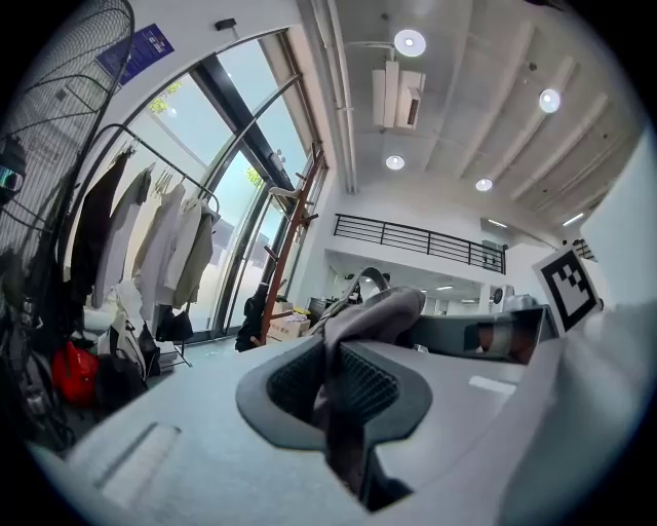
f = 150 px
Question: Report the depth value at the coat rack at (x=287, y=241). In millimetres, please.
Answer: 575 millimetres

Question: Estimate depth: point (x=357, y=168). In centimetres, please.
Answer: 509.3 centimetres

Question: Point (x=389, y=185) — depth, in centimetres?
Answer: 483.3 centimetres

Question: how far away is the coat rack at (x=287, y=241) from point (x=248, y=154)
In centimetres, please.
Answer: 177.2 centimetres

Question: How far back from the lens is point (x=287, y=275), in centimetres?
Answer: 327.5 centimetres

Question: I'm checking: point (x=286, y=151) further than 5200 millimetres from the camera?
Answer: No

